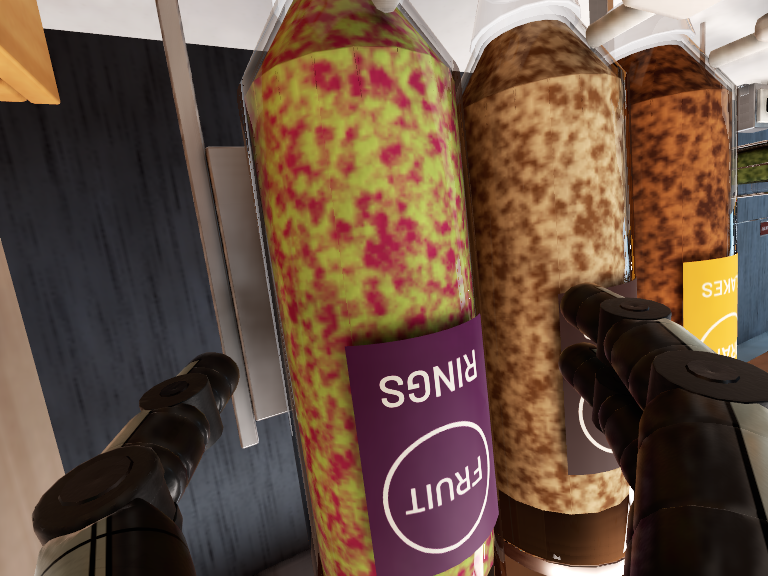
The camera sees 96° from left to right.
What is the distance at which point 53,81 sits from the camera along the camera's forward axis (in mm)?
115

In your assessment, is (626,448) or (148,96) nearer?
(626,448)

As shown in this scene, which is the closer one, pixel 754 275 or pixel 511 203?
pixel 511 203

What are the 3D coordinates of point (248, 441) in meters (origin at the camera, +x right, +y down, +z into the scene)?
(-0.094, 0.107, 0.240)

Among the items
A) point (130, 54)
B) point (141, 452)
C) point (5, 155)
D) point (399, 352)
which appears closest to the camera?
point (141, 452)

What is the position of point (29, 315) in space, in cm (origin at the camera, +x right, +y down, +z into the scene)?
(-133.4, 10.3, 130.3)

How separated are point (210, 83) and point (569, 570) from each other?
186.5 cm

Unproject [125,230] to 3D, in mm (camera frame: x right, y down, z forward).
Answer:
(-1049, -233, 1405)

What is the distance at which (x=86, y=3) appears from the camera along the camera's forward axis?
37.4cm

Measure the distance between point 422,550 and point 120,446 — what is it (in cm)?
13.3

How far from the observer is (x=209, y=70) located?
148.4 centimetres

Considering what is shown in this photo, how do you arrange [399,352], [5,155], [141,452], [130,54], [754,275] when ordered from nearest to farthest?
1. [141,452]
2. [399,352]
3. [5,155]
4. [130,54]
5. [754,275]

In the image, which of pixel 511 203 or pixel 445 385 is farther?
pixel 511 203

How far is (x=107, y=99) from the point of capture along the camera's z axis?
4.425 ft

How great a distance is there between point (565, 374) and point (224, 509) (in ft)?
6.613

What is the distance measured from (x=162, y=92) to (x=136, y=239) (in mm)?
613

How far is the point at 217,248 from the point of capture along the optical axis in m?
0.223

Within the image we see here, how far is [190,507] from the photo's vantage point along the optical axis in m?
1.587

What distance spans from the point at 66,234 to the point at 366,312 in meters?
1.709

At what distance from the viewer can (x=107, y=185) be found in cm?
136.9

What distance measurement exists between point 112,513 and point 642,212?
31.6 centimetres

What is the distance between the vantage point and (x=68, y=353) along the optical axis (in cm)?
136.0

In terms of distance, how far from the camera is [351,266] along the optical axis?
0.141 metres
